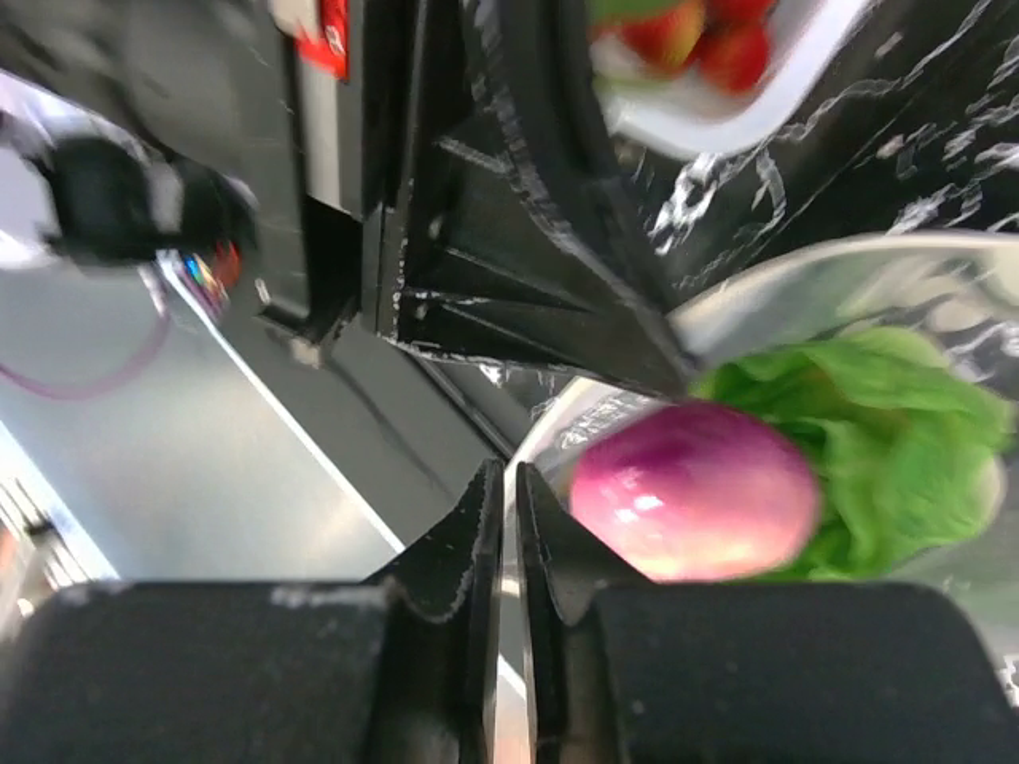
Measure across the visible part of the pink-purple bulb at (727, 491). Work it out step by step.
Physical size ≈ 7.4 cm
Opposite edges: (572, 491), (817, 491)
Size in pixels = 817 - 572 = 245 px
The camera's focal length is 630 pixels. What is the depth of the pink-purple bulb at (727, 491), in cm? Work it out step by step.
Distance from the camera = focal length · physical size / size in pixels = 630 · 7.4 / 245 = 19.0 cm
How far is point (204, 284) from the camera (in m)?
0.532
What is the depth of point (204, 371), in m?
0.554
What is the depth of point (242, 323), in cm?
52.1
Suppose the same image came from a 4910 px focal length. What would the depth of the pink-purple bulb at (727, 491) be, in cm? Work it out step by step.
Distance from the camera = focal length · physical size / size in pixels = 4910 · 7.4 / 245 = 148.3 cm
